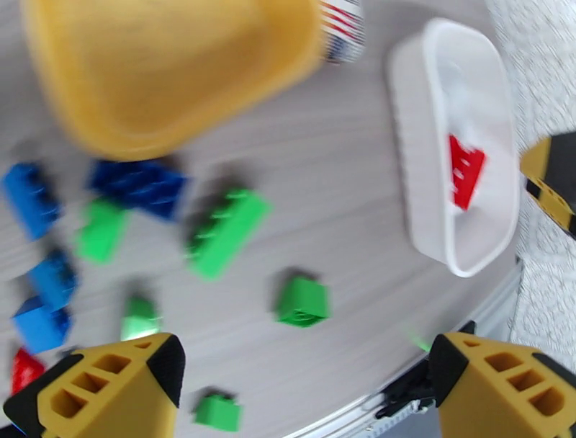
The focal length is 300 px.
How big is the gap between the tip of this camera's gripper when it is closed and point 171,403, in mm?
48

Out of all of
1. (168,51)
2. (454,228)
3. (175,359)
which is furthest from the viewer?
(454,228)

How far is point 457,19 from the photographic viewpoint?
30.4 cm

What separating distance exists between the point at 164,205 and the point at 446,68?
335 millimetres

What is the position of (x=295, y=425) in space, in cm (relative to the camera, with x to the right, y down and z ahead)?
(-0.1, 23.5, 27.6)

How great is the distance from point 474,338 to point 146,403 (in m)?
0.102

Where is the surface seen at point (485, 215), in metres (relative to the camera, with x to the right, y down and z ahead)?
(0.244, 0.001, 0.332)

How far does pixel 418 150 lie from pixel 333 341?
197mm

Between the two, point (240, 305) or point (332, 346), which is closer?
point (240, 305)

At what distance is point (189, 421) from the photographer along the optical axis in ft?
0.715

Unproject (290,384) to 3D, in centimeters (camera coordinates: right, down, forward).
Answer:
(-0.6, 16.6, 26.3)

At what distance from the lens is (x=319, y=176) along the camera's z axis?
246 millimetres

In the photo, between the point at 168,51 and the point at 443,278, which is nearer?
the point at 168,51

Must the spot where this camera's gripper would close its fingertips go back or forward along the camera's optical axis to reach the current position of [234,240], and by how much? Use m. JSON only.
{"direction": "forward", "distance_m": 0.098}

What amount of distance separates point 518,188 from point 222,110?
335mm

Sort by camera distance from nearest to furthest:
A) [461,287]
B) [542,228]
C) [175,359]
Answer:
[175,359] → [461,287] → [542,228]

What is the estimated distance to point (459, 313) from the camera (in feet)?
1.273

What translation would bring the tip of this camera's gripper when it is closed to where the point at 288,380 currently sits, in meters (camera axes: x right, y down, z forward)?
(-0.010, 0.111, 0.170)

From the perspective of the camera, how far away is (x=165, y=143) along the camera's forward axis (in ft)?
0.432

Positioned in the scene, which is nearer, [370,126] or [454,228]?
[370,126]

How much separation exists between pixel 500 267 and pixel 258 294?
1.440 ft

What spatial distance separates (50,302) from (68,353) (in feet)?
0.220

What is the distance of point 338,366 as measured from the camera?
11.28 inches

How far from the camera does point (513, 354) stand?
0.063 m

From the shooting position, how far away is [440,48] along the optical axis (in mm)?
250

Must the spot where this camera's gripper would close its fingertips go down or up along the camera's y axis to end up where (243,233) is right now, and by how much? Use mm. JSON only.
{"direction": "up", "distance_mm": 37}

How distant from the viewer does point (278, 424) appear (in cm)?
26.4
